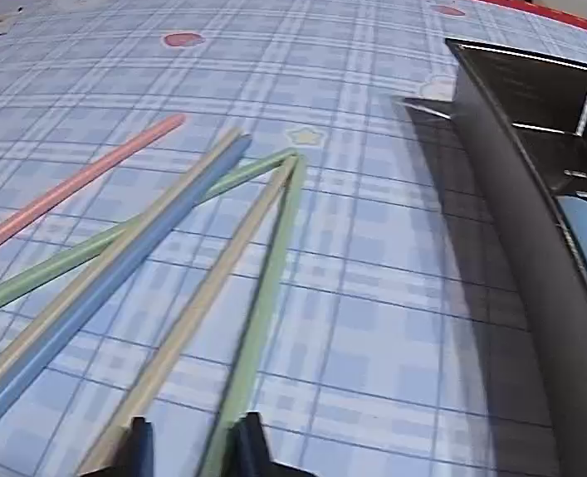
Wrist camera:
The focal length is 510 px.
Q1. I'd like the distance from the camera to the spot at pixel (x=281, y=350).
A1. 0.148 m

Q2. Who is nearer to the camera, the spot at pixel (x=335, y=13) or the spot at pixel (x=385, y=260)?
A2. The spot at pixel (x=385, y=260)

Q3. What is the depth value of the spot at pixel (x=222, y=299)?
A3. 0.161 m

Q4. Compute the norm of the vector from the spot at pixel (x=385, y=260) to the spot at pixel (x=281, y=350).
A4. 0.052 m

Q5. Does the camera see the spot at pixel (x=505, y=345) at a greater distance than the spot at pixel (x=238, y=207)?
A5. No

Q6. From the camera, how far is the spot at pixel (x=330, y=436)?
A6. 0.129 m

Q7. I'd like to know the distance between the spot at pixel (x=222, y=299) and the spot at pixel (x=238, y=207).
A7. 0.045 m

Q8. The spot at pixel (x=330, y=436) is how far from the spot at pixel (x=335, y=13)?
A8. 0.322 m

